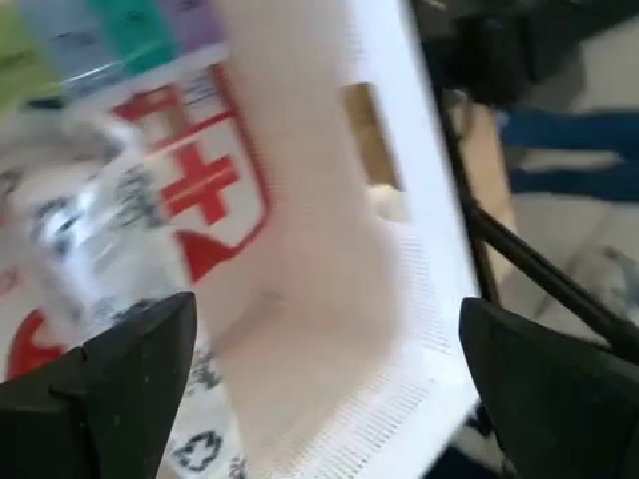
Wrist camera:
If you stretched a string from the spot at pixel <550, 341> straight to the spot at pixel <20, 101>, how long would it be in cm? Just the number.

22.6

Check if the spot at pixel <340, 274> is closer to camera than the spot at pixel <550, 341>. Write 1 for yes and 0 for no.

0

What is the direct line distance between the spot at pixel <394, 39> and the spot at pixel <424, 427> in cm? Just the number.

20.9

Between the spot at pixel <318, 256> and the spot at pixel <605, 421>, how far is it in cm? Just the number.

25.5

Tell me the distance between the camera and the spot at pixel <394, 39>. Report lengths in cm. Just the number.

19.7

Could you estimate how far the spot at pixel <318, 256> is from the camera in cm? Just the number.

31.9

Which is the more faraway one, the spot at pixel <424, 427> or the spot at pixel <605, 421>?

spot at pixel <424, 427>

